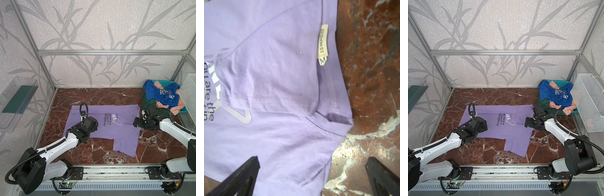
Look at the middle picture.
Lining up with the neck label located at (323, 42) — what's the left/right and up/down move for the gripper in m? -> You'd go 0.017 metres to the right and 0.084 metres up.
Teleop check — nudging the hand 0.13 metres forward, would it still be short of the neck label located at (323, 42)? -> No
